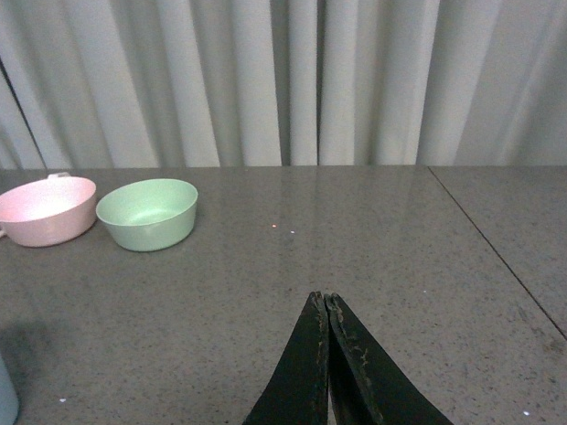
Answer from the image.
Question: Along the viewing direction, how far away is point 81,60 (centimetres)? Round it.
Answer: 57 centimetres

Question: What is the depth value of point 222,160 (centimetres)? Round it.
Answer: 67 centimetres

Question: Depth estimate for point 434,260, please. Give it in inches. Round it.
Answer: 16 inches

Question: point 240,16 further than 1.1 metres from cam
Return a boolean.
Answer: false

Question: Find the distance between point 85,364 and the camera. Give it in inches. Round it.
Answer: 12 inches

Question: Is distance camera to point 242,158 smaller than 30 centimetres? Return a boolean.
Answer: false

